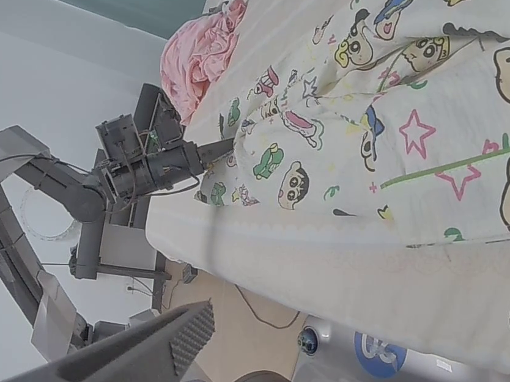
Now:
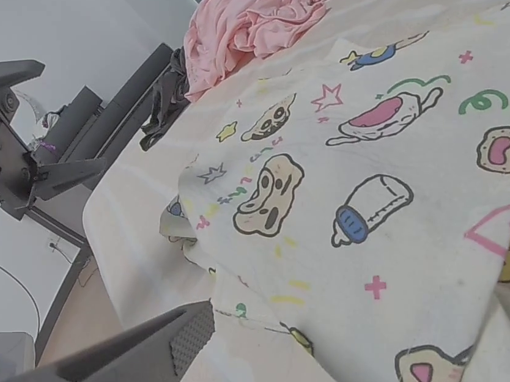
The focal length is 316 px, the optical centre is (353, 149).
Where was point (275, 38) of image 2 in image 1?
[215, 66]
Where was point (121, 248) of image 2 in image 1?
[180, 227]
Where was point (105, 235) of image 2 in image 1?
[168, 230]
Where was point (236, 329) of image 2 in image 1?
[230, 211]
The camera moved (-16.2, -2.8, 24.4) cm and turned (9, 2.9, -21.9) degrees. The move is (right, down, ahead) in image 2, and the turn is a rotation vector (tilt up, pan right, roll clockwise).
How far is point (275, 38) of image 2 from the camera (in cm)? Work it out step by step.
In image 1: (215, 66)
Lens distortion: too large to triangulate
Depth by eye ≈ 46.5 cm
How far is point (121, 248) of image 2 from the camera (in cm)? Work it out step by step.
In image 1: (180, 227)
Lens distortion: too large to triangulate
Depth by eye ≈ 36.7 cm
